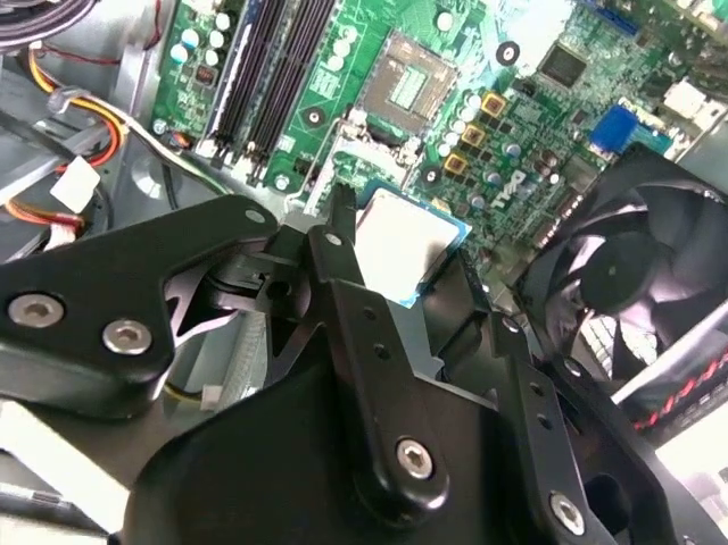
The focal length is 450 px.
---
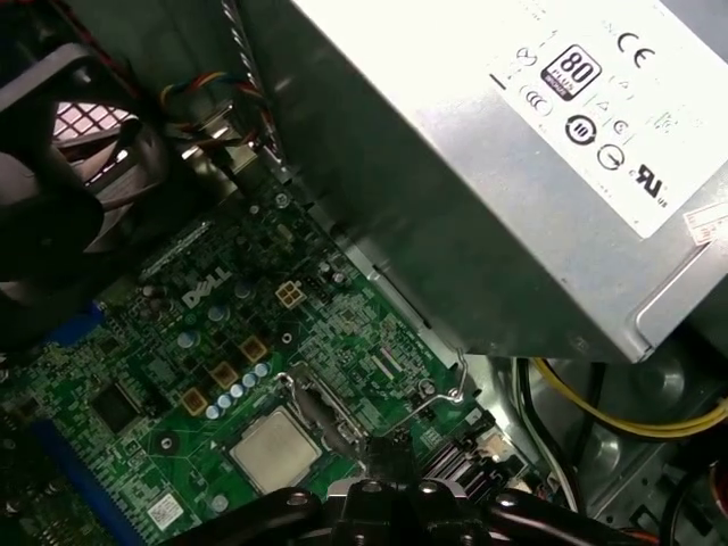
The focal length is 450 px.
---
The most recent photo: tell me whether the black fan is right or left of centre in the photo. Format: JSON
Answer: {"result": "left"}
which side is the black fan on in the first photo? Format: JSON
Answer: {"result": "right"}
